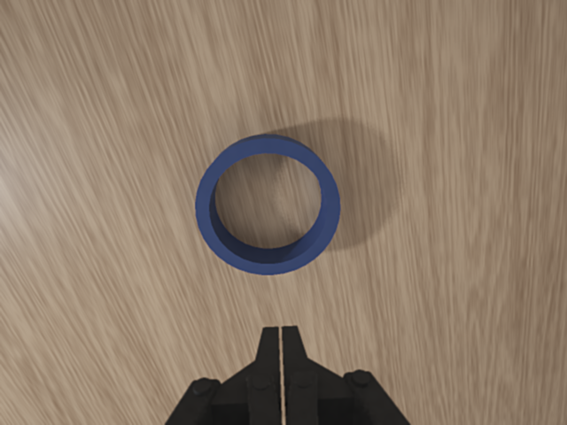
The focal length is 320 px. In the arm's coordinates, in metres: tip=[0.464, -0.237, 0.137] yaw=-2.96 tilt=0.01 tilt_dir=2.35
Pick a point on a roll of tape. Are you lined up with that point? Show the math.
Roll of tape: pixel (267, 256)
Where the gripper would land: (274, 215)
Error right in the picture ~ -0.007 m
Error up in the picture ~ -0.026 m
Picture right, in the arm's axes = (cos(yaw), sin(yaw)) = (cos(-2.96), sin(-2.96)) = (-0.984, -0.181)
Picture up, in the arm's axes = (-sin(yaw), cos(yaw)) = (0.181, -0.984)
Move = error right * picture right + error up * picture up = -0.007 * (-0.984, -0.181) + (-0.026) * (0.181, -0.984) = (0.002, 0.027) m
Target = tip + move = (0.464, -0.237) + (0.002, 0.027) = (0.466, -0.210) m
Length of the move = sqrt(0.002**2 + 0.027**2) = 0.027 m
Lined up (within 0.02 m)? 0.027 >= 0.02, so no
